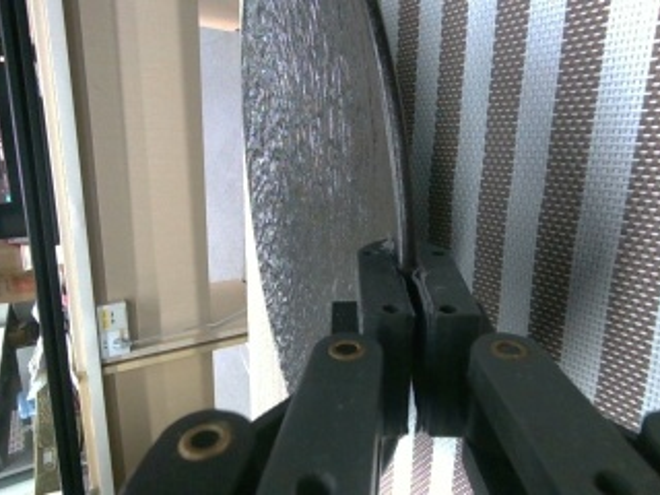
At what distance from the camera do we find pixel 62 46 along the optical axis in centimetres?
125.1

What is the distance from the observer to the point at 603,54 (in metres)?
0.11

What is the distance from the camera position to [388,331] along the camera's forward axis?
80mm

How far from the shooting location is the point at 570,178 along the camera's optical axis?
12.0cm

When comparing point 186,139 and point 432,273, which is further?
point 186,139

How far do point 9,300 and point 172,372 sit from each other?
55.0 centimetres

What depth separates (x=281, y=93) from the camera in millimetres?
207

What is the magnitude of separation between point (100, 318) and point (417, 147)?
150.8 cm

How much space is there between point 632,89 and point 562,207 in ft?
0.11

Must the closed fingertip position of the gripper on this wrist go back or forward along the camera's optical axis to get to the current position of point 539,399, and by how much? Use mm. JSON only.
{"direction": "back", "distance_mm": 55}

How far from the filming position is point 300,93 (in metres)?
0.19

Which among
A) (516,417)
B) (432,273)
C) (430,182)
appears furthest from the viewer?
(430,182)

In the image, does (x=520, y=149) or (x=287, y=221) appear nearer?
(x=520, y=149)

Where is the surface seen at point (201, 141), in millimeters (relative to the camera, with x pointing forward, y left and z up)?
(1477, 413, 343)

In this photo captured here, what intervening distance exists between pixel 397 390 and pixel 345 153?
10.1 centimetres

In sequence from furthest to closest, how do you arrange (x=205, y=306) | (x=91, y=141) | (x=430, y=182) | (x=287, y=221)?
(x=205, y=306) → (x=91, y=141) → (x=287, y=221) → (x=430, y=182)

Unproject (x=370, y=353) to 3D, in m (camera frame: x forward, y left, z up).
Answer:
(0.071, -0.006, -0.017)

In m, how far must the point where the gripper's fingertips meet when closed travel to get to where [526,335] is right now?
0.06

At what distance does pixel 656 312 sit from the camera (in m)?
0.10

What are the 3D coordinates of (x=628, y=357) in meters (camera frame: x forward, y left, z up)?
(0.112, -0.078, -0.029)

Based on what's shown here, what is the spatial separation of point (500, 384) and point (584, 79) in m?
0.09

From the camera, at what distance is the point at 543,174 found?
0.416ft

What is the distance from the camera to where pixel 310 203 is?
0.642 ft

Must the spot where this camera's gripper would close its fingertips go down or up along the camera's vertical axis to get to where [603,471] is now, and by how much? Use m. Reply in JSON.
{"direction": "down", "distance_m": 0.016}

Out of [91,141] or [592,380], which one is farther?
[91,141]

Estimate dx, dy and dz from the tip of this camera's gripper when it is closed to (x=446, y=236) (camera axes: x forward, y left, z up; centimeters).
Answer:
(5.0, -2.5, 1.2)

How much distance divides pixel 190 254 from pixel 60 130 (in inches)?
20.46
